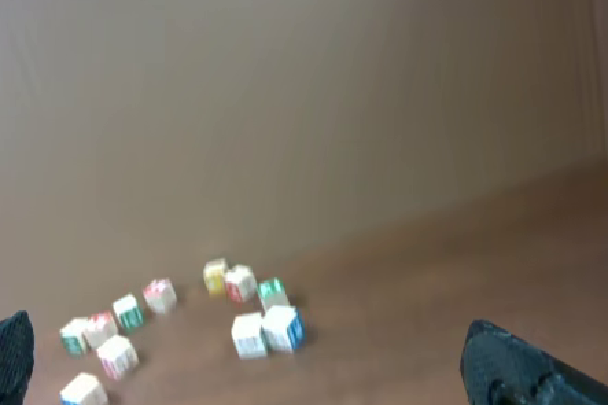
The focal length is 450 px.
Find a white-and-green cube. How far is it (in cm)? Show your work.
Position in the image: (125, 306)
Edges: (121, 298), (135, 327)
Span in the image = √((135 − 121)² + (327 − 298)²) = 32 px
True span ≈ 4.4 cm
Depth = focal length × true span ÷ span in the image = 450 × 4.4 ÷ 32 = 61.9 cm
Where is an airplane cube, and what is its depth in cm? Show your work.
Position in the image: (117, 352)
Edges: (105, 342), (128, 369)
Span in the image = √((128 − 105)² + (369 − 342)²) = 35 px
True span ≈ 4.1 cm
Depth = focal length × true span ÷ span in the image = 450 × 4.1 ÷ 35 = 52.7 cm
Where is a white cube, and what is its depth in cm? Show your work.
Position in the image: (247, 338)
Edges: (244, 314), (252, 357)
Span in the image = √((252 − 244)² + (357 − 314)²) = 44 px
True span ≈ 4.4 cm
Depth = focal length × true span ÷ span in the image = 450 × 4.4 ÷ 44 = 45.0 cm
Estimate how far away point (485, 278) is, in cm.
46.3
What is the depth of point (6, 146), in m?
0.60
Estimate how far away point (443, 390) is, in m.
0.35
